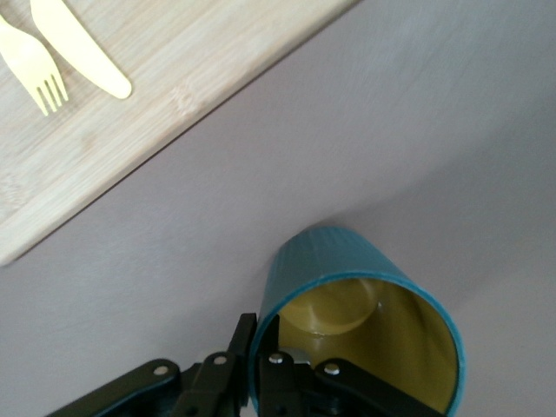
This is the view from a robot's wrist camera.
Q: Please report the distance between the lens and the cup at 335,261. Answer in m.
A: The cup at 335,261 sits about 0.142 m away.
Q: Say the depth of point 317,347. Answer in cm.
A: It's about 20.8 cm away.
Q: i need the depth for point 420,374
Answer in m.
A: Somewhere near 0.150 m.
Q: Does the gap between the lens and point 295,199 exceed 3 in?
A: Yes.
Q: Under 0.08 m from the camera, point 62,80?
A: No.
